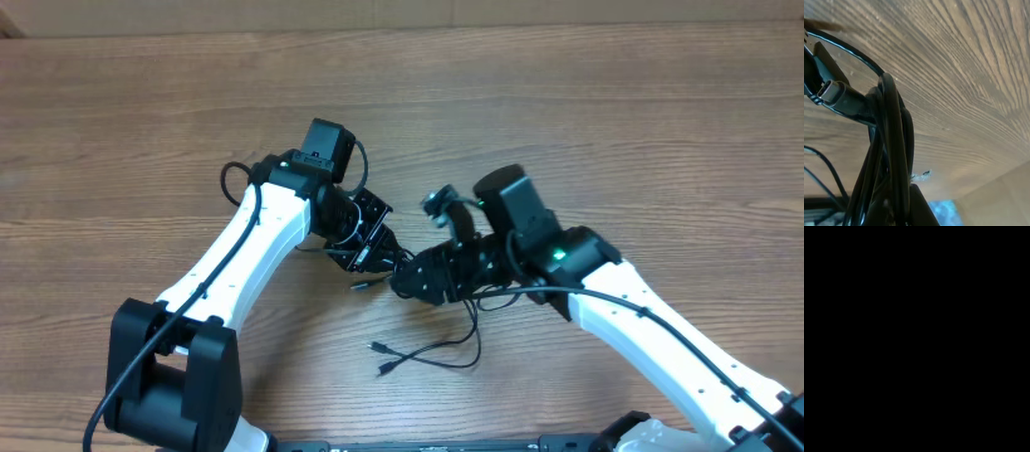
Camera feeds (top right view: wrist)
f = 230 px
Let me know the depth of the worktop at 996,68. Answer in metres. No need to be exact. about 0.26 metres
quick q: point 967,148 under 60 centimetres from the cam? yes
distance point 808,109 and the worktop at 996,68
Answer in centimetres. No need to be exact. about 20 centimetres
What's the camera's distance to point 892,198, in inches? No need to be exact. about 3 inches
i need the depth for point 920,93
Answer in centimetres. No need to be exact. about 24 centimetres
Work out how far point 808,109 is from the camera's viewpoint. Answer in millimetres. about 193 millimetres
